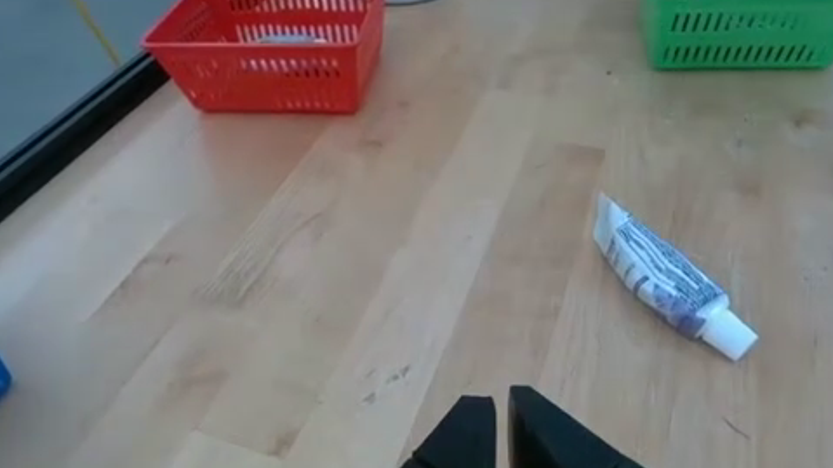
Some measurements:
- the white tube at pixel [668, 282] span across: 3.0 cm
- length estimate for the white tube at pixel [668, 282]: 9.5 cm
